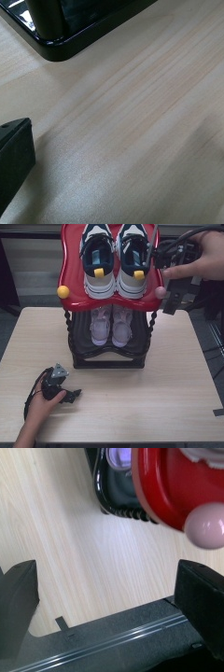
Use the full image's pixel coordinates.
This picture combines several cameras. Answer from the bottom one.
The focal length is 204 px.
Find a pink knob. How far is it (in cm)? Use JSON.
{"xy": [212, 526], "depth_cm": 12.6}
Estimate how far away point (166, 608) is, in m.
1.287
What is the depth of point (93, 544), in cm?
47.5
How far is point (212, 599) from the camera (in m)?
0.075
